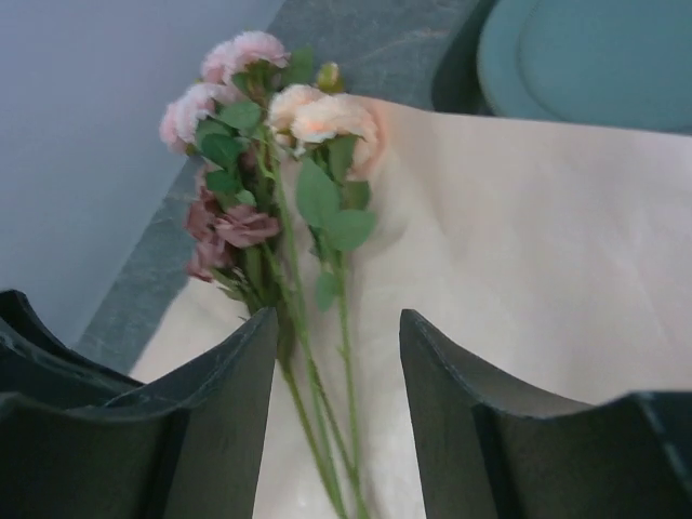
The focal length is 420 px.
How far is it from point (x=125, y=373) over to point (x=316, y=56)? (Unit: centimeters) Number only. 42.6
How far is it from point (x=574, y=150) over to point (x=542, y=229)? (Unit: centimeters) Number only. 4.9
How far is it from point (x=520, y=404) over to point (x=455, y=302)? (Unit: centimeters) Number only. 24.6
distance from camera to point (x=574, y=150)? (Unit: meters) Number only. 0.240
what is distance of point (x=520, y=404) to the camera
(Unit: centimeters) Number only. 6.9
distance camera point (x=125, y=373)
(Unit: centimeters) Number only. 47.0
